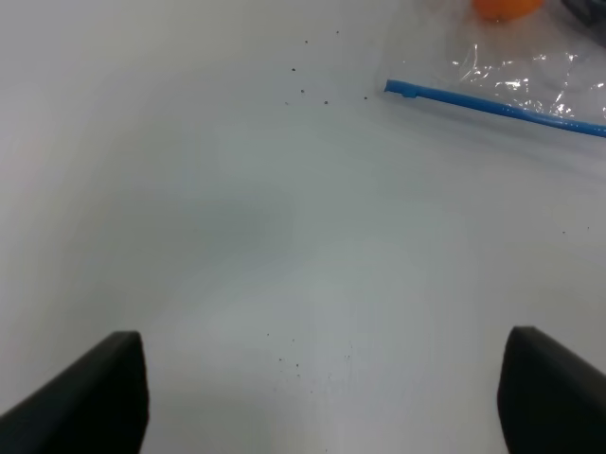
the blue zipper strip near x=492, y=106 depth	48.3 cm
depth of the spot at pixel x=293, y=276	39.7 cm
